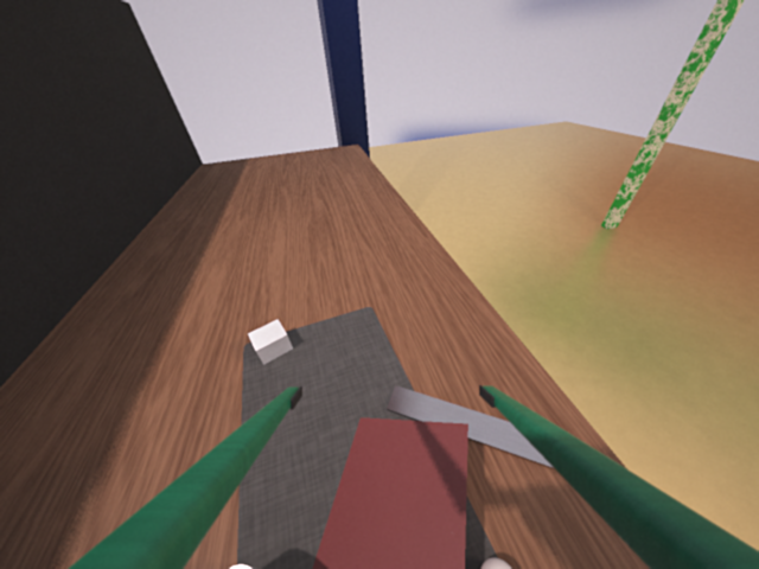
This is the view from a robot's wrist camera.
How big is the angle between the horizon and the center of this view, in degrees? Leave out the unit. 40
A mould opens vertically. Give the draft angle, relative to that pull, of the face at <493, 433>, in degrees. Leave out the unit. 90
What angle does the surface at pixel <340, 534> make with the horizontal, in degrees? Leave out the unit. 24
